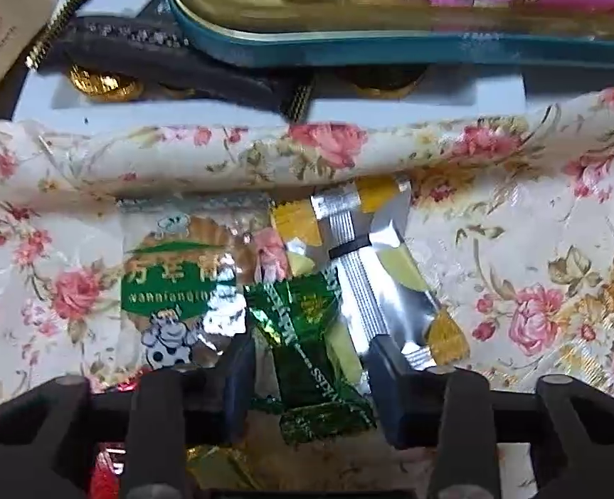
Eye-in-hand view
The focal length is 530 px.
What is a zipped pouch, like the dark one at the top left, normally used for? Holding small items
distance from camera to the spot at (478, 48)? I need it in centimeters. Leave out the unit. 18.3
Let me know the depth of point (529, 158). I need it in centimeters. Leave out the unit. 18.8
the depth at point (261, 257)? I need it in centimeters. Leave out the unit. 19.4
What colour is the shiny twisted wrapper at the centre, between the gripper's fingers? Green
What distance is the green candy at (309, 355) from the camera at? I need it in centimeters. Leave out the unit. 17.5
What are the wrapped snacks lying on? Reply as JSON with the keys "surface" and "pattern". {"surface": "cloth", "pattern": "floral"}
